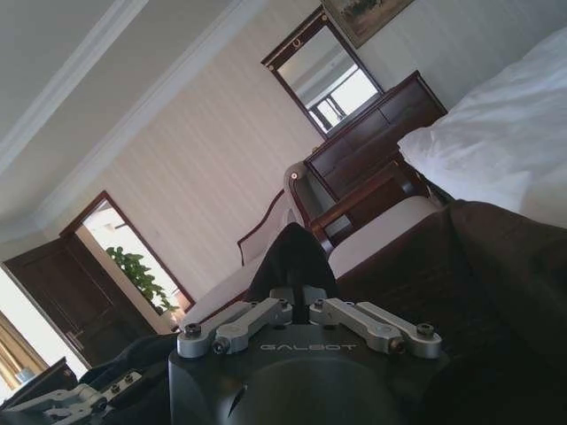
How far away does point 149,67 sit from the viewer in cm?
311.4

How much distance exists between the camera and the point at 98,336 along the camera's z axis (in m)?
3.513

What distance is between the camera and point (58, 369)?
2018 mm

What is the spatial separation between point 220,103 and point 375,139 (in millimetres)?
1558

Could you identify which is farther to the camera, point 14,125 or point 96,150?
point 96,150

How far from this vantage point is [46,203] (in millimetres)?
3884

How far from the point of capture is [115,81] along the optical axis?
296.2 cm

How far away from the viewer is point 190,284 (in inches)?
150.44

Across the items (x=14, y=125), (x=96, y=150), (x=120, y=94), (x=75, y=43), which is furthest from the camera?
(x=96, y=150)

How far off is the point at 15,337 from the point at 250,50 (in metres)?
3.524

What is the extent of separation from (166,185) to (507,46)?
11.038ft

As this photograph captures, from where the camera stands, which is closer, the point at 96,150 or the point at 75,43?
the point at 75,43

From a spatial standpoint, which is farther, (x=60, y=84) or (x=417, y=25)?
(x=417, y=25)

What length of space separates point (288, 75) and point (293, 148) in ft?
2.187

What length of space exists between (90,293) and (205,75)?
2605 mm

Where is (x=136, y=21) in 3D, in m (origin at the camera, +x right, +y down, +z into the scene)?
(-1.064, -1.446, 2.561)

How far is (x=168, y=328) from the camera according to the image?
4194 millimetres

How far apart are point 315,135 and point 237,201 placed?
3.342 ft

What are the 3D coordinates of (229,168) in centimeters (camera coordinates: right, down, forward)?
(-50.1, -47.1, 350.2)

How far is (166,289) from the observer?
4.061 meters

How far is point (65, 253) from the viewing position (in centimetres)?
382.1

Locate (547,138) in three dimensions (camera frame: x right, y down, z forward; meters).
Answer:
(0.296, -0.085, 0.380)

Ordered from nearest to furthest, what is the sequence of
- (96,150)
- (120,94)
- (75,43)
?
(75,43)
(120,94)
(96,150)
